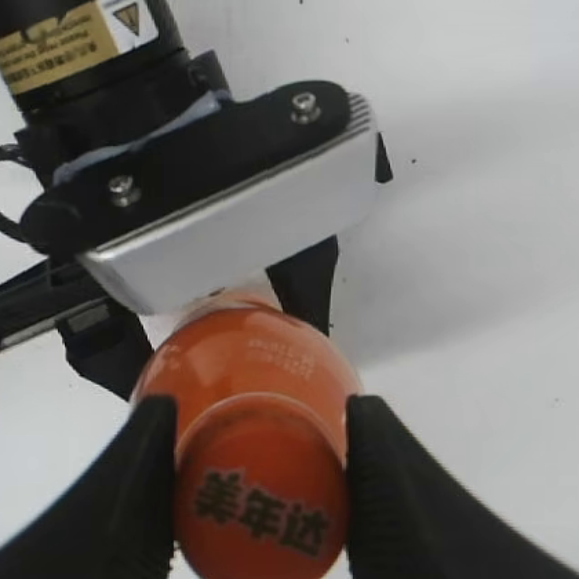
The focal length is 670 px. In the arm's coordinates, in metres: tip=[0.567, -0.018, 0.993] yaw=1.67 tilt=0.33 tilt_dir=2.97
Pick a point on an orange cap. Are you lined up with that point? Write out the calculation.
Orange cap: at (263, 514)
Spot straight below the gripper: (264, 447)
Offset right in the image ~ -0.001 m
Offset up in the image ~ -0.011 m
Image right, in the arm's axes = (cos(yaw), sin(yaw)) = (cos(1.67), sin(1.67)) = (-0.099, 0.995)
Image up, in the arm's axes = (-sin(yaw), cos(yaw)) = (-0.995, -0.099)
Move = offset right * image right + offset up * image up = -0.001 * (-0.099, 0.995) + (-0.011) * (-0.995, -0.099) = (0.011, 0.000) m
New position = tip + move = (0.567, -0.018) + (0.011, 0.000) = (0.578, -0.018) m
Distance to move = sqrt(0.011**2 + 0.000**2) = 0.011 m
Lined up (within 0.02 m)? 0.011 < 0.02, so yes
